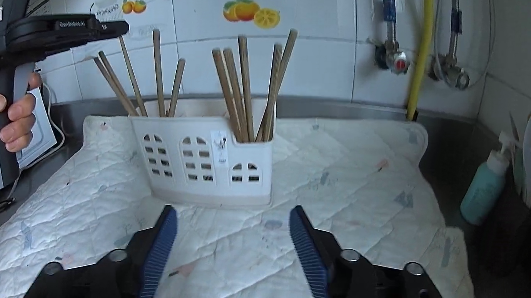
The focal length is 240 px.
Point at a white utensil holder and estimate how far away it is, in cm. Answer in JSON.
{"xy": [194, 160], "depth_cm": 31.0}
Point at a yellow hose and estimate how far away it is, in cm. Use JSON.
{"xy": [412, 100], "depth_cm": 33.3}
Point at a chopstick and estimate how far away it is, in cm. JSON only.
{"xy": [228, 56], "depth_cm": 18.0}
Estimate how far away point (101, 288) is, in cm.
5.8
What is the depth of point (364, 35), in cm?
32.3
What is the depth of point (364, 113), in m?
0.369
